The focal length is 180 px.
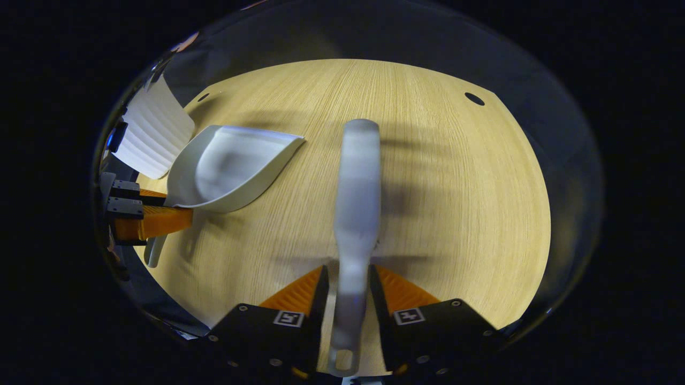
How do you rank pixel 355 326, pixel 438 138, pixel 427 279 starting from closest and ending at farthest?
pixel 355 326, pixel 427 279, pixel 438 138

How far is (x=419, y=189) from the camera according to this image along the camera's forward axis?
181 millimetres

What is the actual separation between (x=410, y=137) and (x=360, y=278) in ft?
0.662

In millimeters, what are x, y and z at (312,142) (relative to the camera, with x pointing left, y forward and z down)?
(40, 211, -80)

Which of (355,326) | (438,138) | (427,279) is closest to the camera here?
(355,326)

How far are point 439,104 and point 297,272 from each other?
366 mm

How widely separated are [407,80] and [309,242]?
0.377 meters

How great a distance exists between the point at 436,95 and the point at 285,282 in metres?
0.413

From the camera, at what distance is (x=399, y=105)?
23.4 centimetres

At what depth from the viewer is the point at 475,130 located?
0.210 meters

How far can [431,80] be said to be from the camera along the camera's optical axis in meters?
0.258

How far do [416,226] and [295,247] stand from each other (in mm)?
129

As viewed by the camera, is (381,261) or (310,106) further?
(310,106)

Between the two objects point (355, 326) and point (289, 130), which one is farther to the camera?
point (289, 130)

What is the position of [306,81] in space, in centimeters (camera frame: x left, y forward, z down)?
(7.7, 27.7, -27.6)

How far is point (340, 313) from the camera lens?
100 mm

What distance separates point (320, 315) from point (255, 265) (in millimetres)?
122

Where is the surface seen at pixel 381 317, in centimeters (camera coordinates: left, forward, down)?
(-2.1, 7.1, 7.6)

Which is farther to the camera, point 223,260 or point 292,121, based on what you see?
point 292,121

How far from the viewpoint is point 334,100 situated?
24.6cm

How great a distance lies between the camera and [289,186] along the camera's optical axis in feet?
0.623

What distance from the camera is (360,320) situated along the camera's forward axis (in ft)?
0.319

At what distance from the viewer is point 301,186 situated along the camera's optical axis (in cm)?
18.9
